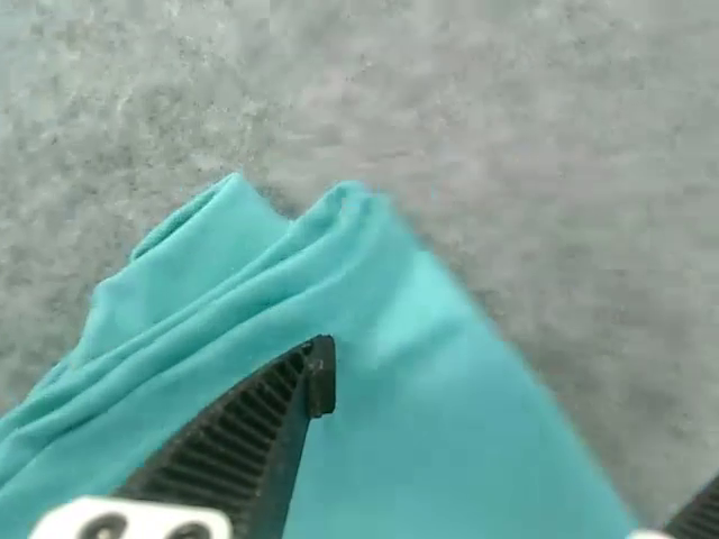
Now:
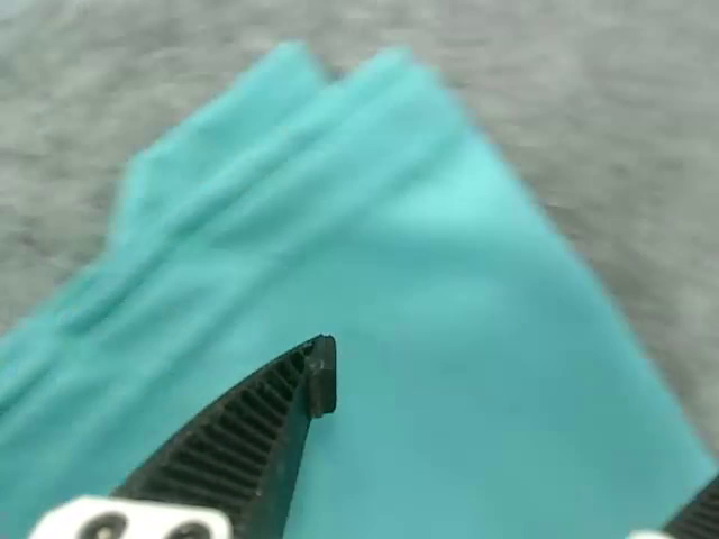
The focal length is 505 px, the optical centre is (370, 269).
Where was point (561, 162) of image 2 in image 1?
[477, 252]
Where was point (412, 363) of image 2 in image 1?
[353, 444]
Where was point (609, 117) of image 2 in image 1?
[515, 212]
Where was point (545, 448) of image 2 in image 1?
[484, 522]
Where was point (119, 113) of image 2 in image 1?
[79, 227]
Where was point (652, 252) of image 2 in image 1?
[566, 328]
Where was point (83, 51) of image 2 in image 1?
[48, 174]
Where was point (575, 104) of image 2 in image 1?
[485, 203]
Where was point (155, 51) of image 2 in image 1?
[114, 172]
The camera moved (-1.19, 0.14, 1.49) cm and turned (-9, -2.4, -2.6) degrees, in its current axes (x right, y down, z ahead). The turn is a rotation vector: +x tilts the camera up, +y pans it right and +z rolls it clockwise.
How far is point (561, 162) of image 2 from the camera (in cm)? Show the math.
In image 1: (477, 252)
Lens distortion: small
Corrected for the turn = (477, 252) rotated by (9, 2.4, 2.6) degrees = (504, 176)
Disparity in x = 504 − 561 = -57 px
Pixels from centre = 504 − 370 = 134 px
Depth = (focal length × move right − pixels from centre × move ahead) / disparity = (505 × (-1.19) − 134 × 1.49) / (-57) = (-600.95 − 199.66) / (-57) = -800.61 / (-57) = 14.0 cm
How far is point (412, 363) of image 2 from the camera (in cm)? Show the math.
In image 1: (353, 444)
Lens distortion: small
Corrected for the turn = (353, 444) rotated by (9, 2.4, 2.6) degrees = (369, 359)
Disparity in x = 369 − 412 = -43 px
Pixels from centre = 369 − 370 = -1 px
Depth = (focal length × move right − pixels from centre × move ahead) / disparity = (505 × (-1.19) − (-1) × 1.49) / (-43) = (-600.95 − (-1.49)) / (-43) = -599.46 / (-43) = 13.9 cm
